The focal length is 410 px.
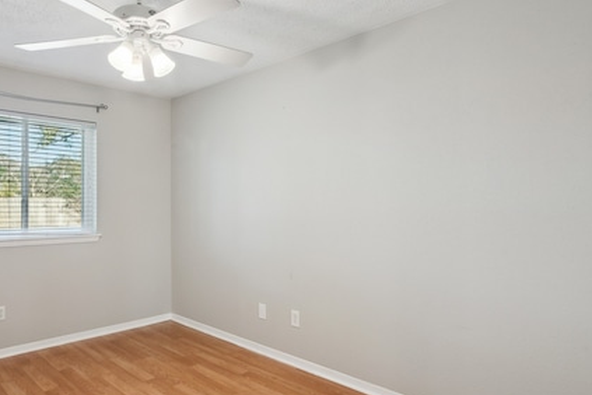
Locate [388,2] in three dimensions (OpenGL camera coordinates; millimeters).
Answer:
(514, 1131, -2461)

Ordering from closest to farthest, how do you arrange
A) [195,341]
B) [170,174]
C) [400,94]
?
1. [400,94]
2. [195,341]
3. [170,174]

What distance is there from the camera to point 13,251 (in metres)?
3.13

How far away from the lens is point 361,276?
288 centimetres

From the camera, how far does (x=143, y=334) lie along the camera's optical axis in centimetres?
379

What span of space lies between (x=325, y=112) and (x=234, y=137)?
103 cm

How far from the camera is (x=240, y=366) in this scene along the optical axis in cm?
317

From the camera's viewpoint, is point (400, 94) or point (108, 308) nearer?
point (400, 94)

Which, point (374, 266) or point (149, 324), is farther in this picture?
point (149, 324)

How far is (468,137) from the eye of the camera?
2.47m

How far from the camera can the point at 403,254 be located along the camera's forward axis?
2697 mm

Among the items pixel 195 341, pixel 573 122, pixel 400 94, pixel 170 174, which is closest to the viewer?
pixel 573 122

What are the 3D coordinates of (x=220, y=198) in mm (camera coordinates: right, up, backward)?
(-750, -8, -3867)

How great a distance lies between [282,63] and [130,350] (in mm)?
2758

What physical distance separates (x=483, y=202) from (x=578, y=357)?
0.84 meters

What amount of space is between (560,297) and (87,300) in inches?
142

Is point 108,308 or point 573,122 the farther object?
point 108,308

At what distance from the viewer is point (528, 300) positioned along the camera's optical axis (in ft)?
7.45

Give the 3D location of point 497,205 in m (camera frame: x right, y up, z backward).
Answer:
(1.06, -0.04, -2.37)

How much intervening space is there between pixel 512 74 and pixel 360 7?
911 millimetres

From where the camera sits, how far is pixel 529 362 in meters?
2.26

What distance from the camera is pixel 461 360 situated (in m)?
2.47

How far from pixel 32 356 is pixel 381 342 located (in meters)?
2.77
